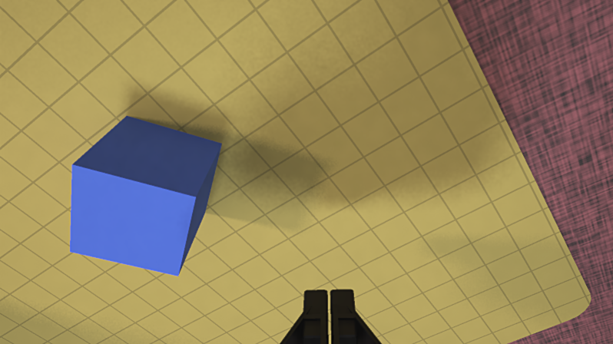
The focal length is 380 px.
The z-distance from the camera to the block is 12.1 cm.
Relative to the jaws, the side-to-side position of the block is 6.0 cm left.
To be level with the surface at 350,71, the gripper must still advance 4.4 cm.
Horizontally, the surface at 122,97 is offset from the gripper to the left.
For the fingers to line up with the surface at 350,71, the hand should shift 0.8 cm right.
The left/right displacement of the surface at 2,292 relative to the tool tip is 16.7 cm left.
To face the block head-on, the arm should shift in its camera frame up.
